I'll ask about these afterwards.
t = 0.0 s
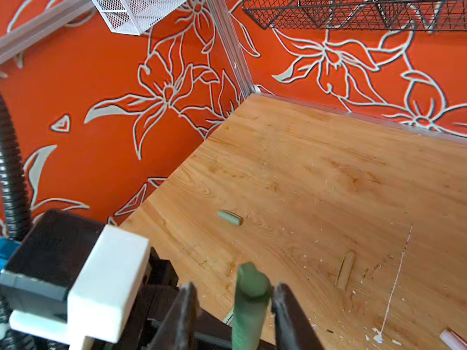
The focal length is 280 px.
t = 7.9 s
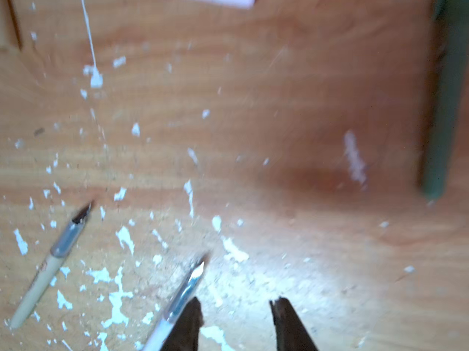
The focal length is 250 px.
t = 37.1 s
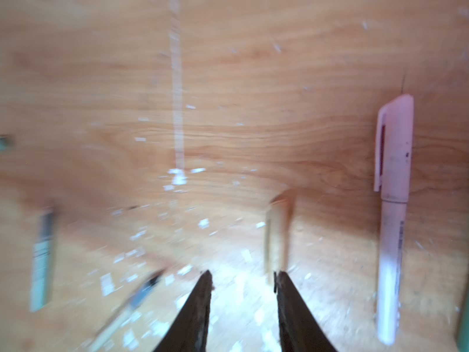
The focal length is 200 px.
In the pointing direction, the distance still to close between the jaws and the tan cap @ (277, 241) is 0.05 m.
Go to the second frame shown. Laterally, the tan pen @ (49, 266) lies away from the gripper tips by 0.14 m left.
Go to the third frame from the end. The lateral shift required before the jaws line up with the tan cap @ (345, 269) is 0.18 m right.
